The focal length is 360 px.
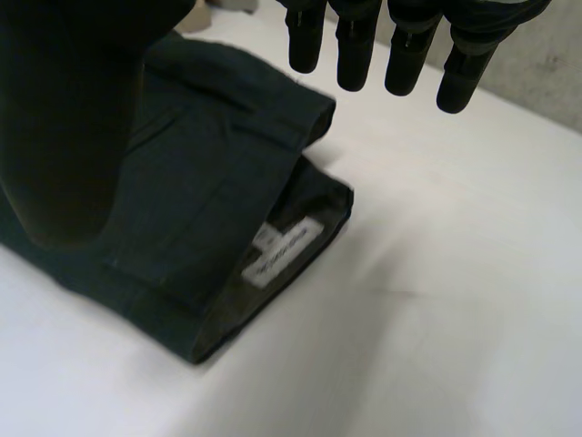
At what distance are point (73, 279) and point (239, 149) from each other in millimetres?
129

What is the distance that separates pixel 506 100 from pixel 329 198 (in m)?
0.490

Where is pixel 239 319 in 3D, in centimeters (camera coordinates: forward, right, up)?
(20.7, -2.8, -6.0)

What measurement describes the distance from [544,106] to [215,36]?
1.698 feet

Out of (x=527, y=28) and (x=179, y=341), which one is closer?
(x=179, y=341)

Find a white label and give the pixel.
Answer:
(282, 251)

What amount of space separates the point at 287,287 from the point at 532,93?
55.9 centimetres

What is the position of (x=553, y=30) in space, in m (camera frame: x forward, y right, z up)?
(0.512, 0.382, 0.266)

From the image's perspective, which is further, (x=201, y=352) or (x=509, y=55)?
(x=509, y=55)

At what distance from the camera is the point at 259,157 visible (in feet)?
0.811

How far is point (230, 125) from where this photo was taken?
0.261 m

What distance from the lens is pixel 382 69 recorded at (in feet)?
1.747

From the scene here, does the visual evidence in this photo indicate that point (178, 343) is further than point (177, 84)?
No

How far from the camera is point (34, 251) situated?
0.667ft

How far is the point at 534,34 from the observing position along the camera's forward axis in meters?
0.527

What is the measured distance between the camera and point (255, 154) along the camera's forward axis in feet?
0.816

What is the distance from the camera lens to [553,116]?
556 millimetres

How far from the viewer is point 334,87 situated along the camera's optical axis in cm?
45.7
